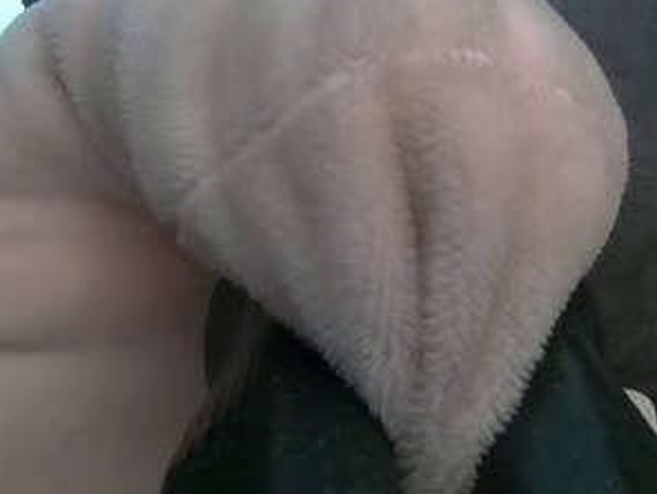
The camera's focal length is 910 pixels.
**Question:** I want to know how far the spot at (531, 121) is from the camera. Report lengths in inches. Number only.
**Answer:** 2.6

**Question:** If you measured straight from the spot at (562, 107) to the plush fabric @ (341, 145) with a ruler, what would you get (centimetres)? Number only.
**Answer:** 1.7

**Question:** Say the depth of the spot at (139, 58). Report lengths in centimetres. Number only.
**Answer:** 7.9

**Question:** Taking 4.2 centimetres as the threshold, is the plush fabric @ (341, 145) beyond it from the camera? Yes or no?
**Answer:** yes

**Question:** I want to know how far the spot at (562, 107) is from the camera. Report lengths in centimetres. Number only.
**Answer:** 6.7

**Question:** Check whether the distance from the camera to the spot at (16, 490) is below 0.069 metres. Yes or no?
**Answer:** no

